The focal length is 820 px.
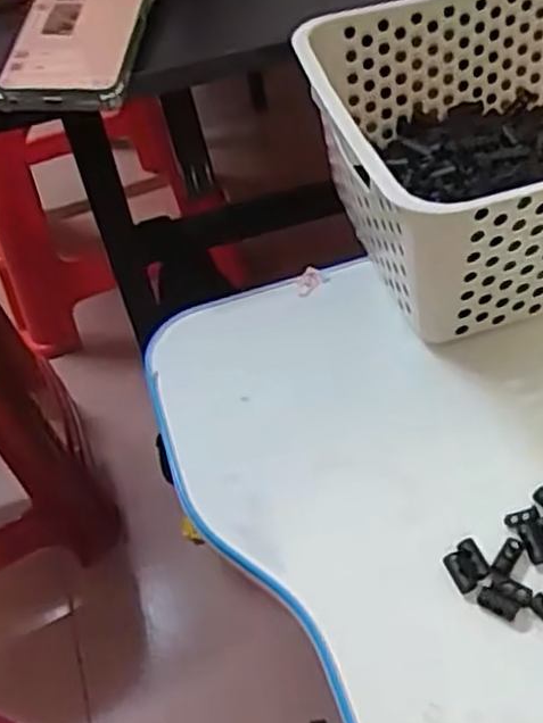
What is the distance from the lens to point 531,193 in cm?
37.8

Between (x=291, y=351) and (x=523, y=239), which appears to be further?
(x=291, y=351)

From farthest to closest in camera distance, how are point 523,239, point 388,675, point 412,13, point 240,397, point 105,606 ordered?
point 105,606 > point 412,13 > point 240,397 > point 523,239 > point 388,675

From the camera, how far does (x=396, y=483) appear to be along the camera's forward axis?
0.408 meters

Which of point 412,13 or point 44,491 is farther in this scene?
point 44,491

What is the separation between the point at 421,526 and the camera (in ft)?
1.278

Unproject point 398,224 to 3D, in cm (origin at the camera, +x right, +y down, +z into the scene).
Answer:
(6.5, -7.0, 41.1)

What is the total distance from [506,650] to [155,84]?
1.227ft

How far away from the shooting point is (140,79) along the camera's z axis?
492 millimetres

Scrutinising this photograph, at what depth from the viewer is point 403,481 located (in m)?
0.409

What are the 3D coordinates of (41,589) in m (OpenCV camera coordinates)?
(-0.294, 0.294, 1.082)

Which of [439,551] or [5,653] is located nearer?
[439,551]

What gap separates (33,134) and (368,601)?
1.270m

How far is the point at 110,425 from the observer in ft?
4.161

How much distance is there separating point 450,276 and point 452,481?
105mm

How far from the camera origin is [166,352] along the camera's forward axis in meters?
0.487

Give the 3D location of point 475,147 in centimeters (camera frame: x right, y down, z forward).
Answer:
(12.2, -12.8, 47.9)

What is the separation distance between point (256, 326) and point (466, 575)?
0.199 metres

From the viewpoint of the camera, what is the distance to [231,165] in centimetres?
163.5

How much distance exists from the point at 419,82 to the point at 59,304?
3.346 ft

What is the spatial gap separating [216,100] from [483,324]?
3.877 ft

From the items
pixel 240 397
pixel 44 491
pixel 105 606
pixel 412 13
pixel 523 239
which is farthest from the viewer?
pixel 105 606

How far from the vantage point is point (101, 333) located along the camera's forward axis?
137.6 cm
